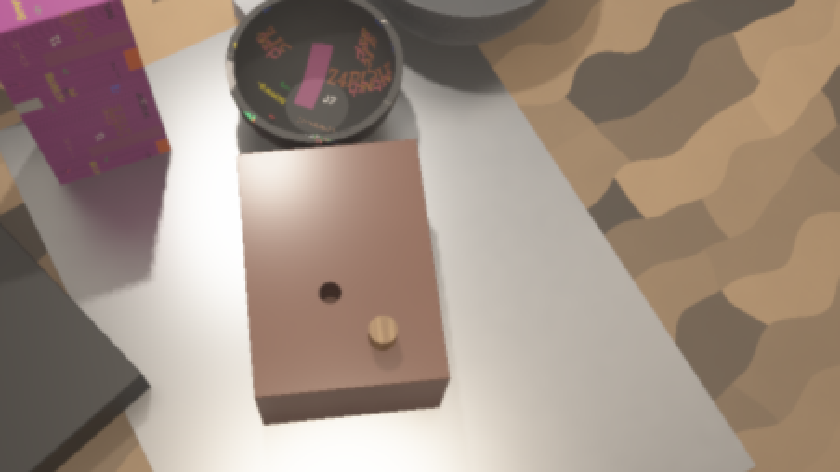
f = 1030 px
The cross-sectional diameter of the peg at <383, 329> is 1.5 cm.
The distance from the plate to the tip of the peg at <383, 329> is 1.4 cm.
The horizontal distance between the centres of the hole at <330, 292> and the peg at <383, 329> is 3.8 cm.
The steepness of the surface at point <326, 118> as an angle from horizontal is 0°.
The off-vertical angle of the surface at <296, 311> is 90°.
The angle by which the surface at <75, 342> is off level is 0°.
